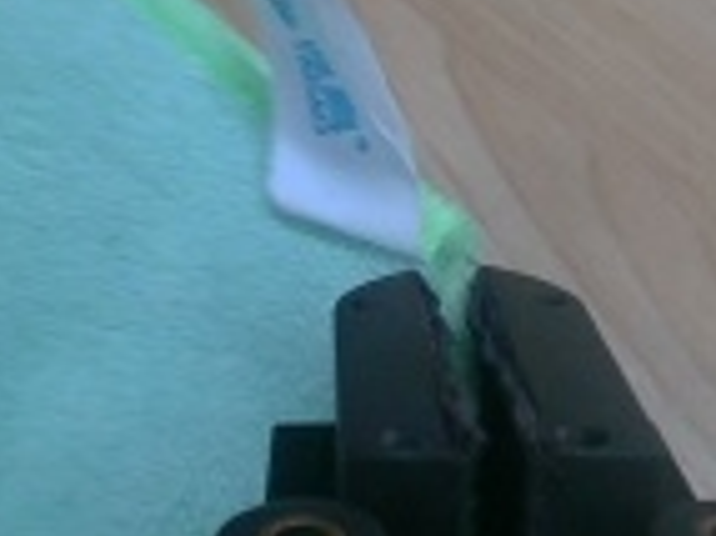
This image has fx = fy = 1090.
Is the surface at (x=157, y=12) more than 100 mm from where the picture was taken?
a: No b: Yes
b: Yes
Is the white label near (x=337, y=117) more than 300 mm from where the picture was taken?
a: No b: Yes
a: No
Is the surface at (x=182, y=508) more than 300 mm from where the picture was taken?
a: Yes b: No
b: No
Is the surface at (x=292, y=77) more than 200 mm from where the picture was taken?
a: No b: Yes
a: No
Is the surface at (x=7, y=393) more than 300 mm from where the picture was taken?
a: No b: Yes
a: No
